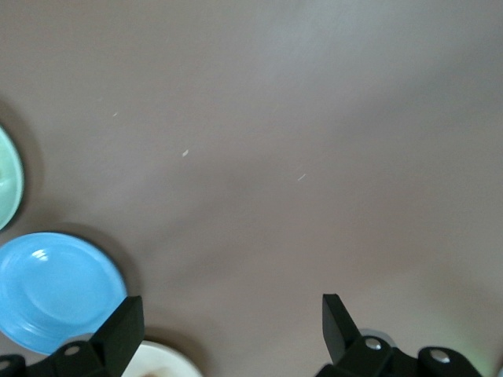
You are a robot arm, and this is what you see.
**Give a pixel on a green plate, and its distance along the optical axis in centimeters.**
x=7, y=177, 39.8 centimetres

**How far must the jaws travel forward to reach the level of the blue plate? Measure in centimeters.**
26.9 centimetres

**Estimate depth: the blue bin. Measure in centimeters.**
Not visible

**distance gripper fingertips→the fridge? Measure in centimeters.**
Not found

